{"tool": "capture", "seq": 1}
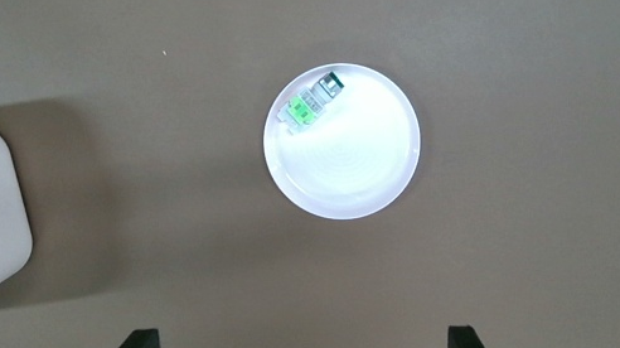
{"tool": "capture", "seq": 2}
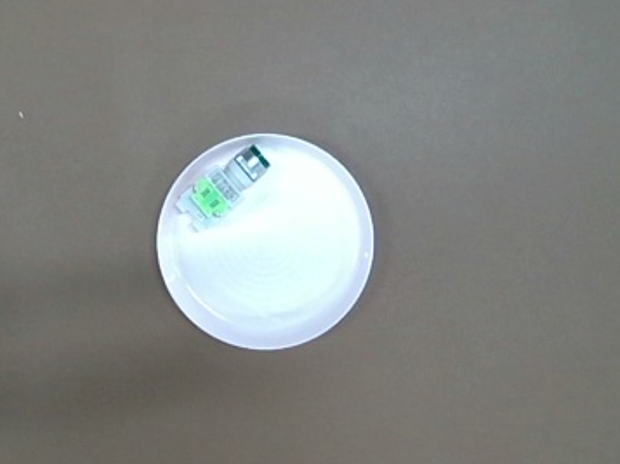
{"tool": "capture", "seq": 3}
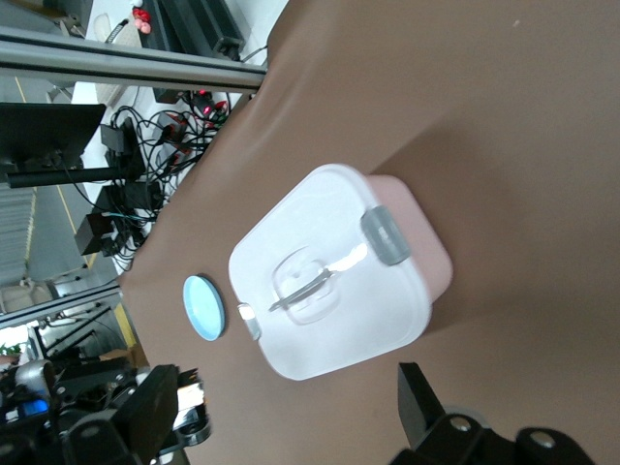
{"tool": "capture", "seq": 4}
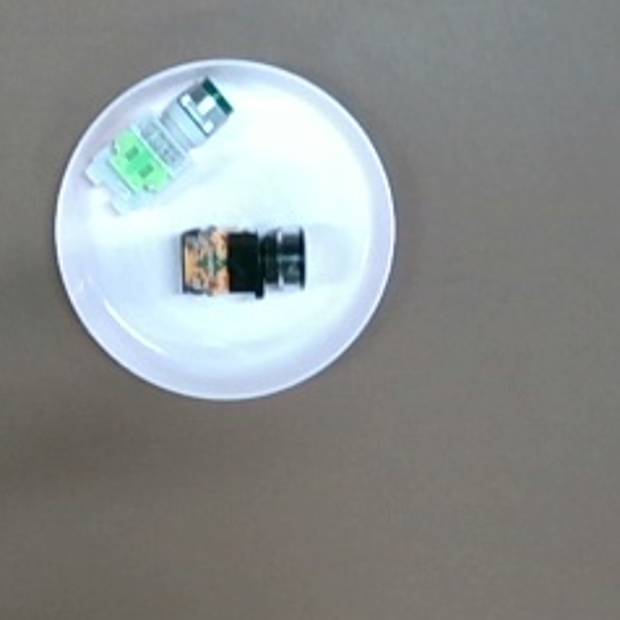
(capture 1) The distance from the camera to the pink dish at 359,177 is 59.0 centimetres.
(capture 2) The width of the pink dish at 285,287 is 18.5 centimetres.
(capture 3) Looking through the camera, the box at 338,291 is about 48.0 centimetres away.
